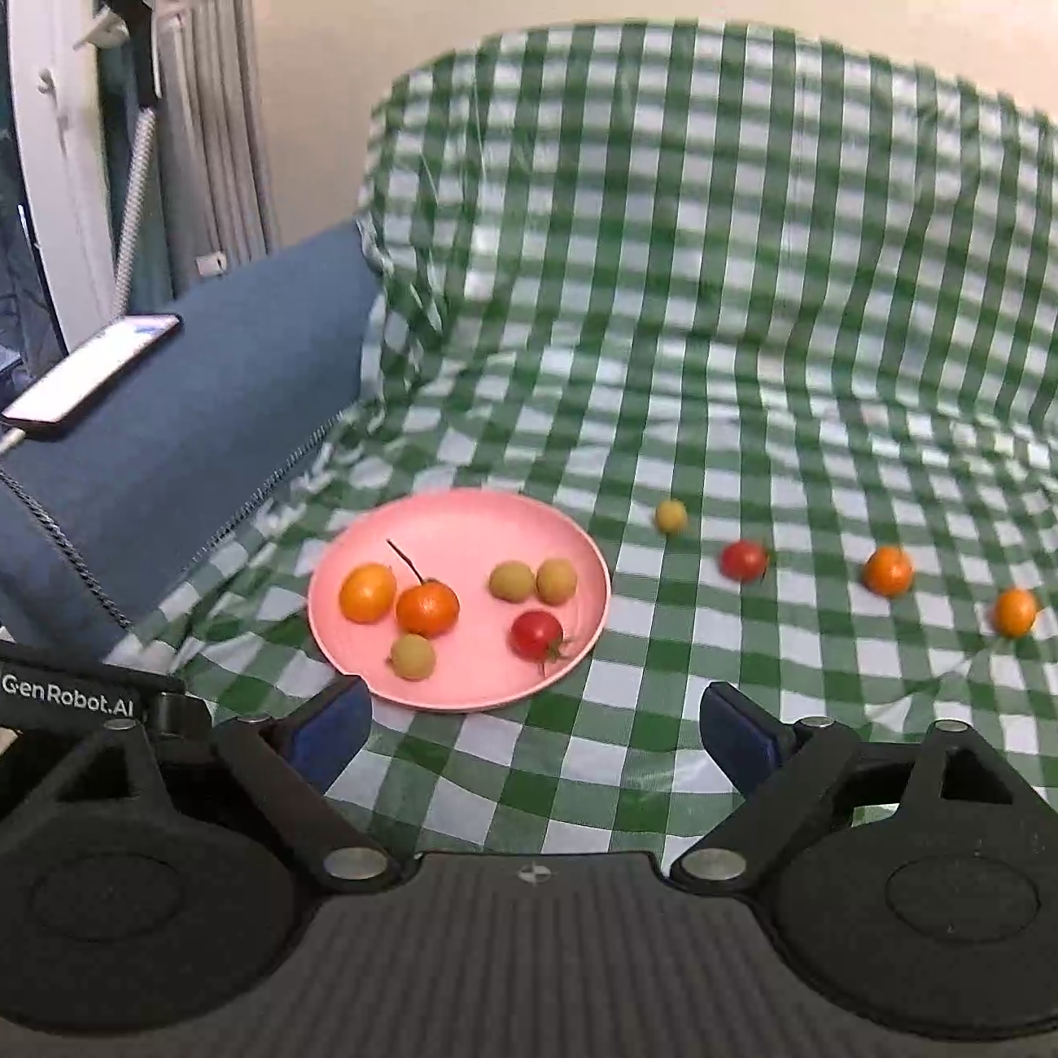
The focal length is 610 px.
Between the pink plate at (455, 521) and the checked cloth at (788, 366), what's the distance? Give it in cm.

I'd say 46.7 cm.

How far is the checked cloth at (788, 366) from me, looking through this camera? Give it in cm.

Maybe 67.6 cm.

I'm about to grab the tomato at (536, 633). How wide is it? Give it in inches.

roughly 1.3 in

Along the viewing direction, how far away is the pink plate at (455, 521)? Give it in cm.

About 47.2 cm.

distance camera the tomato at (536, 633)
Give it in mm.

Around 373 mm.

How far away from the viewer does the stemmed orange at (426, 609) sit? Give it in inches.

Close to 14.7 in.

